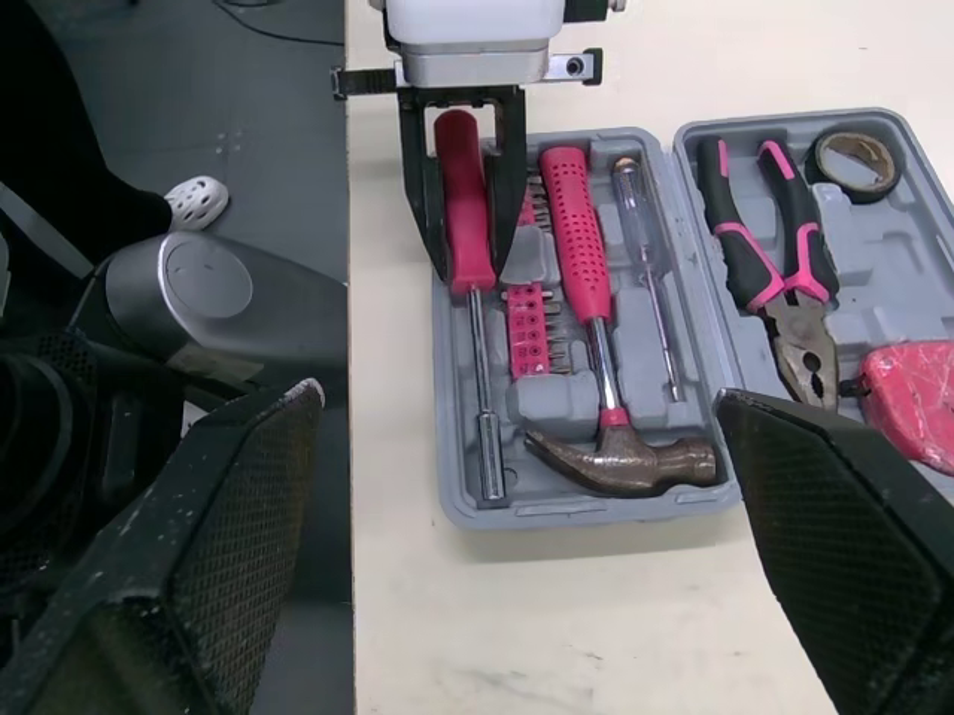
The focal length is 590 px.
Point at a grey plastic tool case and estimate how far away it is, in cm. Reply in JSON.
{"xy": [892, 245], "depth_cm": 27.6}
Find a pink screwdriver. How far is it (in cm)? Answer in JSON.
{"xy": [455, 127], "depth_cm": 25.1}
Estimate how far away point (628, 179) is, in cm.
29.4
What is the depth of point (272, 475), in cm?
7.8
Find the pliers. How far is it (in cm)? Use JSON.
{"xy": [790, 304], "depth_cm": 26.0}
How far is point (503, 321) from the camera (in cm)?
26.3
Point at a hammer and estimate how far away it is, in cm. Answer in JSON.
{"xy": [623, 468], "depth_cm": 22.6}
